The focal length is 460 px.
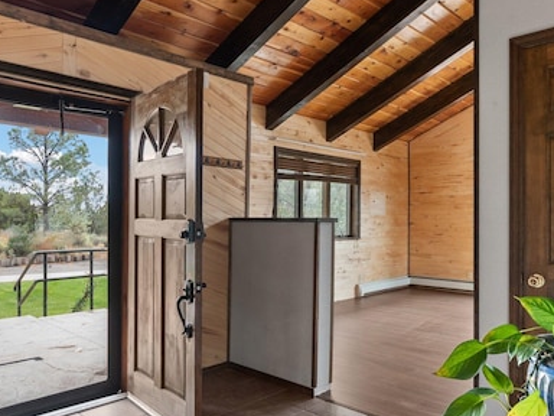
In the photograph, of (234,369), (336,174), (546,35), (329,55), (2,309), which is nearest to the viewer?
(546,35)

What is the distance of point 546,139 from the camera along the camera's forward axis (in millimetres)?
2312

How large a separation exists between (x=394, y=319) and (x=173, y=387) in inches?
144

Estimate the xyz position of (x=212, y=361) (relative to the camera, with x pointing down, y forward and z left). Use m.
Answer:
(1.32, 3.93, 0.55)

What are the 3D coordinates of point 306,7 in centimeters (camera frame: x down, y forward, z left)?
(-178, 419, -27)

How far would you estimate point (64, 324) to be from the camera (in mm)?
4354

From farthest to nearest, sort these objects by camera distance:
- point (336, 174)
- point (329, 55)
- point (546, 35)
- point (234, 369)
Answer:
point (336, 174)
point (329, 55)
point (234, 369)
point (546, 35)

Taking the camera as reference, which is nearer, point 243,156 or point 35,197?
point 35,197

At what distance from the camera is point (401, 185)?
8424 mm

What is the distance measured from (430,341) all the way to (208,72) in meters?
3.43

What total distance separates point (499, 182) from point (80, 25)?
2.80 m

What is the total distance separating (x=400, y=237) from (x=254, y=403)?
572 centimetres

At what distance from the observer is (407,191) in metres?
8.55

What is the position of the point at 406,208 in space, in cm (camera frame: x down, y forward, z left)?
(2, 850, -240)

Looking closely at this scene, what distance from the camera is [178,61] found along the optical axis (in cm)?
368

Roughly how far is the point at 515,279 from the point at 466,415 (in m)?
1.70

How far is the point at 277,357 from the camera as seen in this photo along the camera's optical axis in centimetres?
362

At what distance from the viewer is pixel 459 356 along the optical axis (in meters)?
0.95

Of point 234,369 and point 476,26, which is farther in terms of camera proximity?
point 234,369

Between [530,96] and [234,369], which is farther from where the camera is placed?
[234,369]

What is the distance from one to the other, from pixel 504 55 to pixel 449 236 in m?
5.96

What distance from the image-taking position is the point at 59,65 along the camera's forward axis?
9.89 ft

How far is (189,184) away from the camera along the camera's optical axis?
2595 mm
